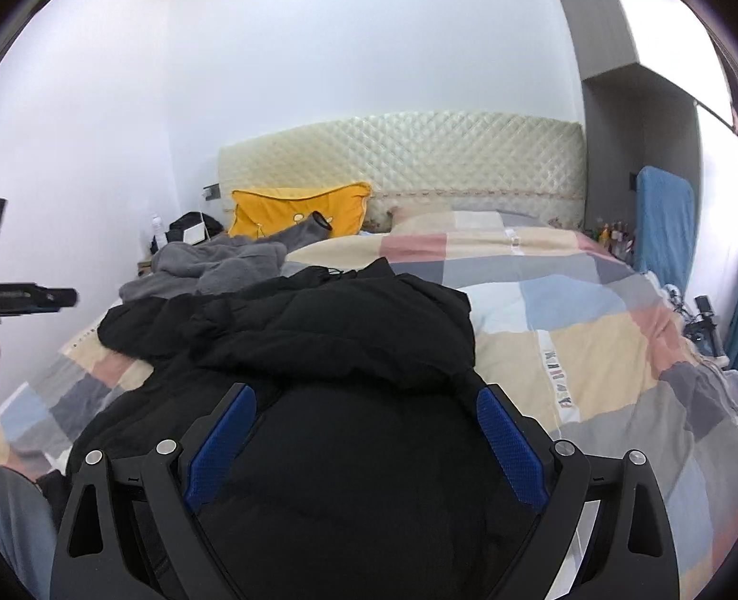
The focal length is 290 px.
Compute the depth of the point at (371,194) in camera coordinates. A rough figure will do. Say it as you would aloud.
one thousand one hundred seventy-four millimetres

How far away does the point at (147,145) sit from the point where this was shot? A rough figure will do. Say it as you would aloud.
one thousand one hundred seventy-seven millimetres

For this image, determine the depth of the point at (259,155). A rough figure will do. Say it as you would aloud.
one thousand two hundred one millimetres

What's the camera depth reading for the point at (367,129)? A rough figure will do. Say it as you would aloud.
one thousand eighty-three millimetres

